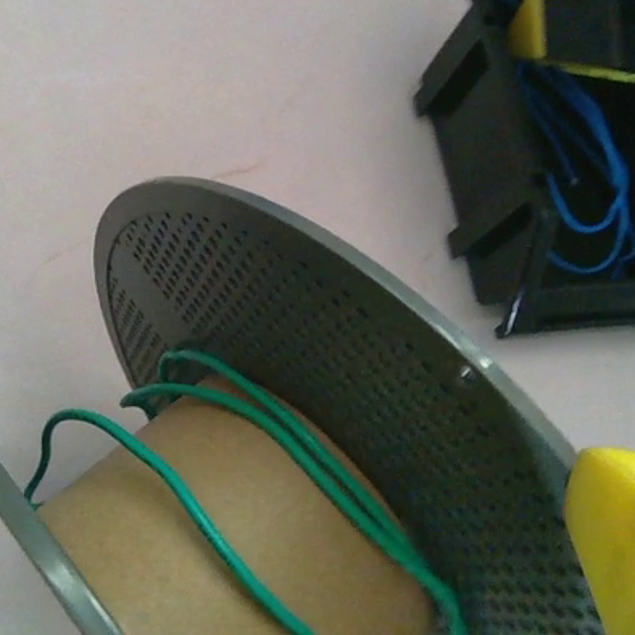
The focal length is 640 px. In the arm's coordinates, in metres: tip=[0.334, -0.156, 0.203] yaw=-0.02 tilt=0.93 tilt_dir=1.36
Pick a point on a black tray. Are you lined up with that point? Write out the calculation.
Black tray: at (479, 136)
Spot straight below the gripper: (154, 530)
Error right in the image ≈ 0.145 m
Error up in the image ≈ 0.181 m
Image right, in the arm's axes = (cos(yaw), sin(yaw)) = (cos(-0.02), sin(-0.02)) = (1.000, -0.020)
Image up, in the arm's axes = (-sin(yaw), cos(yaw)) = (0.020, 1.000)
Move = error right · image right + error up · image up = 0.145 · (1.000, -0.020) + 0.181 · (0.020, 1.000) = (0.149, 0.178) m
Target = tip + move = (0.334, -0.156) + (0.149, 0.178) = (0.483, 0.022) m
Length of the move = √(0.149² + 0.178²) = 0.232 m
Lined up (within 0.02 m)? 0.232 ≥ 0.02, so no
